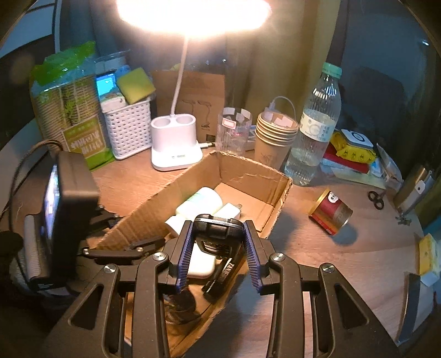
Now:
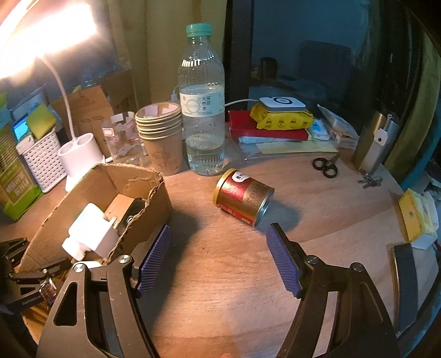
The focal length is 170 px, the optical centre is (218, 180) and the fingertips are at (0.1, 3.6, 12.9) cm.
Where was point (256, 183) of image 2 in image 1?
[343, 205]
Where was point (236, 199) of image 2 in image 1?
[328, 215]
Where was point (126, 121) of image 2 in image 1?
[236, 116]
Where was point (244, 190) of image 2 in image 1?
[335, 210]
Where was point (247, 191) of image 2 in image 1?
[337, 211]
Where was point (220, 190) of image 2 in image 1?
[319, 205]
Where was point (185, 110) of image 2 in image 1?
[306, 130]
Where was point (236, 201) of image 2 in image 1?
[327, 216]
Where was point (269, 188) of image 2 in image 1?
[351, 210]
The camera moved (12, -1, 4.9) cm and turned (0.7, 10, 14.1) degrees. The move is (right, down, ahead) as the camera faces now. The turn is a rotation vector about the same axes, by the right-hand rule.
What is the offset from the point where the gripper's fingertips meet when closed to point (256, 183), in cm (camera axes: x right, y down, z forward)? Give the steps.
Match in image 1: (343, 205)
Lens distortion: too large to triangulate
Estimated depth: about 19.9 cm
Right of the camera: about 4.6 cm
Down from the camera: about 0.3 cm
Offset = (right, down, depth) - fingertips = (4.6, 0.3, 19.9) - (0.1, 3.6, 12.9) = (4.5, -3.3, 7.0) cm
Between the fingers? no
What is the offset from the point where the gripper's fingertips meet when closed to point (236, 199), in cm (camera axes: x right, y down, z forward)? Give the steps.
Match in image 1: (328, 215)
Lens distortion: too large to triangulate
Estimated depth: about 19.5 cm
Right of the camera = (x - centre x) * depth / focal length = (236 - 218) * 19.5 / 170 = 2.1 cm
Down from the camera = (y - centre y) * depth / focal length = (199 - 180) * 19.5 / 170 = 2.2 cm
Offset = (right, down, depth) - fingertips = (2.1, 2.2, 19.5) - (0.1, 3.6, 12.9) = (2.0, -1.4, 6.6) cm
Between the fingers? no
